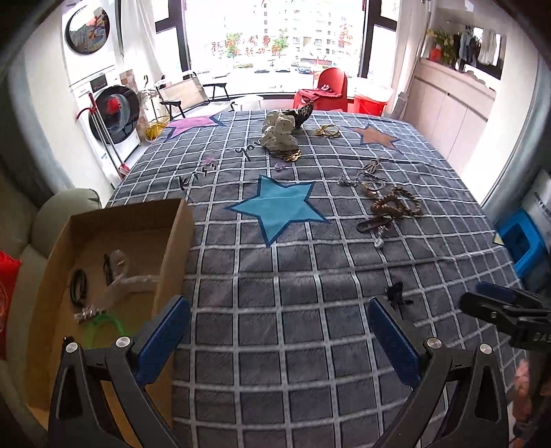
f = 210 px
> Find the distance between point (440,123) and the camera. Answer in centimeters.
119.5 cm
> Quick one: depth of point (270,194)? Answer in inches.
11.9 in
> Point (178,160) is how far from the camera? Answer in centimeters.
37.3 cm
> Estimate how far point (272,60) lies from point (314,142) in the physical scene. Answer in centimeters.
188.5 cm
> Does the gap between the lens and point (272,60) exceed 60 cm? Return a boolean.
True
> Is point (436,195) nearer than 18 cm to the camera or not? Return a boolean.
False
